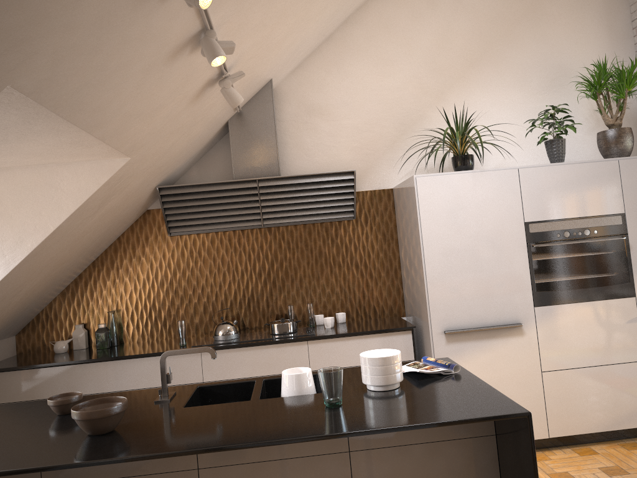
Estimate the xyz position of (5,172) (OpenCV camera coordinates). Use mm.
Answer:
(-1853, -254, 3267)

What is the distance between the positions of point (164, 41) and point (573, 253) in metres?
3.06

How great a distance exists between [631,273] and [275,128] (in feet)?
9.24

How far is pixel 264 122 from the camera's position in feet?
14.2

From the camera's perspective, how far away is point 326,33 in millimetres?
4581

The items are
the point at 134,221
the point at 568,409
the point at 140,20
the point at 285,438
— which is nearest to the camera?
the point at 285,438

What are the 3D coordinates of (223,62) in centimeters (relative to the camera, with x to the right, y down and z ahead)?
(-47, -75, 271)

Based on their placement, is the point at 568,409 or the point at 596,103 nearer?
the point at 568,409

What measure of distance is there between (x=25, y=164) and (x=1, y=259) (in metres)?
0.58

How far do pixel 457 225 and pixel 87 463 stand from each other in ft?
9.16

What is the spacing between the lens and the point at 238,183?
4.27 m

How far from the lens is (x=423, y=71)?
4741 millimetres

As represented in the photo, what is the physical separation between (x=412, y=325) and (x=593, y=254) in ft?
4.53

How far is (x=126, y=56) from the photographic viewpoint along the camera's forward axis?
2324mm

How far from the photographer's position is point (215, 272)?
4.53 metres

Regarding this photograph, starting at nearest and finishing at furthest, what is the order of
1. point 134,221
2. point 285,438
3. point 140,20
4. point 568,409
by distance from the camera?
point 285,438 < point 140,20 < point 568,409 < point 134,221

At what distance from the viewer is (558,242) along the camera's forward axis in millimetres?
3904

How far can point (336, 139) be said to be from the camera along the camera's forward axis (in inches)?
183

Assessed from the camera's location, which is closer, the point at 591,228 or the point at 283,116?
the point at 591,228

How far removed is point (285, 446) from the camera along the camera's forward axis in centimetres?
219

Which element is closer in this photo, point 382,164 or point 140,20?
point 140,20

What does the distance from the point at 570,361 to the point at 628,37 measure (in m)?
2.94

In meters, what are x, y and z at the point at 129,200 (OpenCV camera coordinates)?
(-1.36, -0.11, 3.96)
